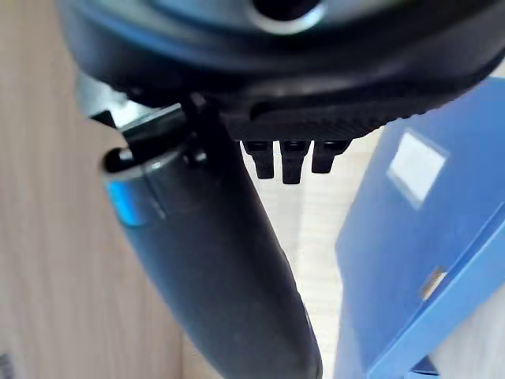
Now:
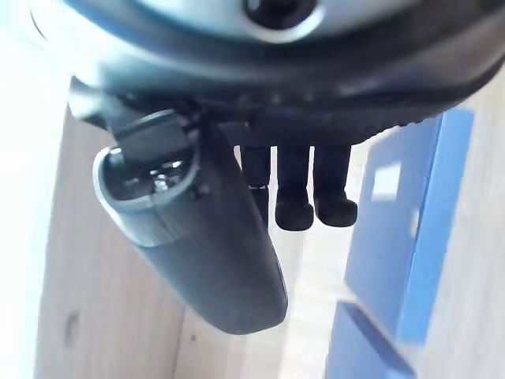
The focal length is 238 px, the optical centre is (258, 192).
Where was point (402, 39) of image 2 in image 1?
on the gripper
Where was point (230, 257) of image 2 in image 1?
on the gripper
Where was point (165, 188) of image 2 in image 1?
moved
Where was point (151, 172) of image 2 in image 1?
moved
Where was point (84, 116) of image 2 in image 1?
on the gripper
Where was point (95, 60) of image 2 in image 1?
moved
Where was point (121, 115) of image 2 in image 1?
moved
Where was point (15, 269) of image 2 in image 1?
out of view
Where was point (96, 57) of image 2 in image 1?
moved
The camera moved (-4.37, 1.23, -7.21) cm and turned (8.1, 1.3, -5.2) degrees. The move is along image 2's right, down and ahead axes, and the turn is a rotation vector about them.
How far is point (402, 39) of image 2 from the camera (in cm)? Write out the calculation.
Same point in image 1: it moves with the camera, so can't triangulate
Depth ≈ 4.1 cm
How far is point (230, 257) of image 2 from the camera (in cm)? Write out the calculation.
Same point in image 1: it moves with the camera, so can't triangulate
Depth ≈ 6.3 cm
